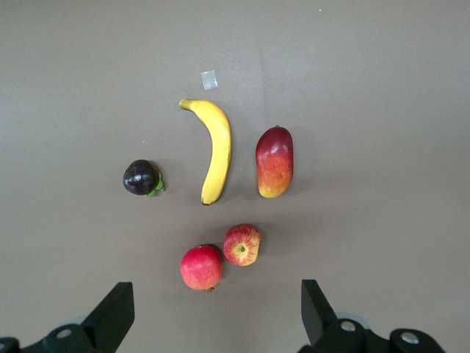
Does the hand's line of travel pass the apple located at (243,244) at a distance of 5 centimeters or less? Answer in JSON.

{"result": false}

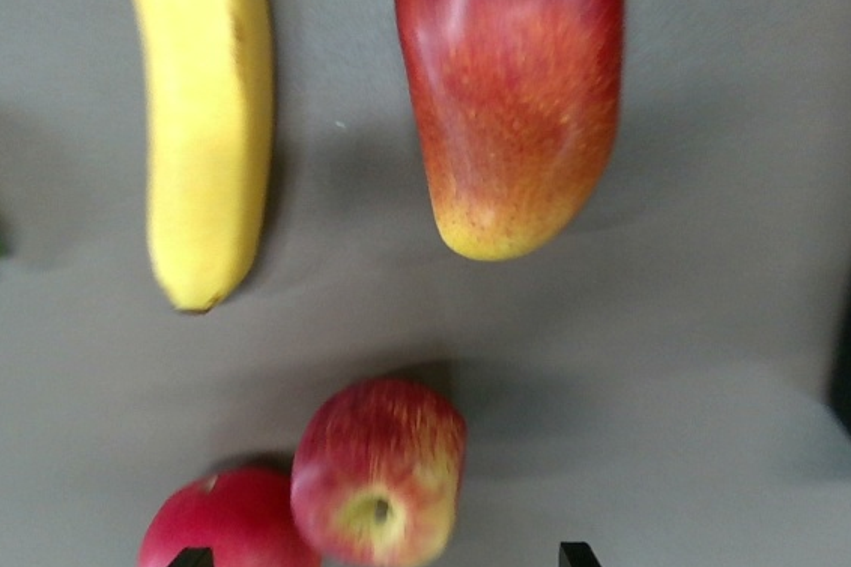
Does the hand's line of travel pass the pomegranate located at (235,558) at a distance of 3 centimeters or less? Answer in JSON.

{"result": false}

